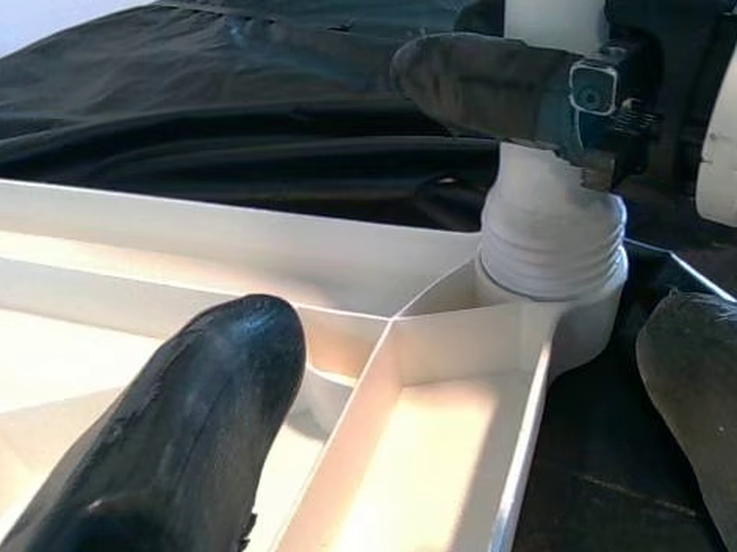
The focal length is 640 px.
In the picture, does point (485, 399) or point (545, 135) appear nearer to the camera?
point (545, 135)

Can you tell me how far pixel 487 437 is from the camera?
21.0cm

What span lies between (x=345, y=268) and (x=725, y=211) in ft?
0.520

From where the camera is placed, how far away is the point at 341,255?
0.271 metres

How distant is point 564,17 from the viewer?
0.552 feet

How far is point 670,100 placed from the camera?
151mm

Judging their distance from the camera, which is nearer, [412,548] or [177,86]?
[412,548]

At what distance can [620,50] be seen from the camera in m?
0.151

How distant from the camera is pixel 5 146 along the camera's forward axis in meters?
0.364

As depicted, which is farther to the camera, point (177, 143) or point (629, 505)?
point (177, 143)

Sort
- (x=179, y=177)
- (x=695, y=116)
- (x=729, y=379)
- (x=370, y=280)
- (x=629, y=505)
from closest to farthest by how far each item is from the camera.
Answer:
1. (x=729, y=379)
2. (x=695, y=116)
3. (x=629, y=505)
4. (x=370, y=280)
5. (x=179, y=177)

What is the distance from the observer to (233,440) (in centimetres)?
7.5

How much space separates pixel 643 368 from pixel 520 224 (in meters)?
0.119

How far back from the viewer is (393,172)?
34.3cm

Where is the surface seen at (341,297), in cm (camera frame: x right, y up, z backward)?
(-1.1, -1.0, -27.4)

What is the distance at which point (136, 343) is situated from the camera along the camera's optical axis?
10.41 inches

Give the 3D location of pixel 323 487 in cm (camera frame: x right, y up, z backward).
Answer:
(-1.3, -6.2, -18.7)

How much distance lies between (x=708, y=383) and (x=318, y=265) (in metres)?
0.209

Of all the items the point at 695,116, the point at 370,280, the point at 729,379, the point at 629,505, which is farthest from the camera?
the point at 370,280

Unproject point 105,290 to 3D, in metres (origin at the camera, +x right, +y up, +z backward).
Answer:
(-0.105, -0.006, -0.264)

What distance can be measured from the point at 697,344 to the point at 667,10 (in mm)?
100

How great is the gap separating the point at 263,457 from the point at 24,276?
0.772 ft

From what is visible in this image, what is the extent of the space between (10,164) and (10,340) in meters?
0.128
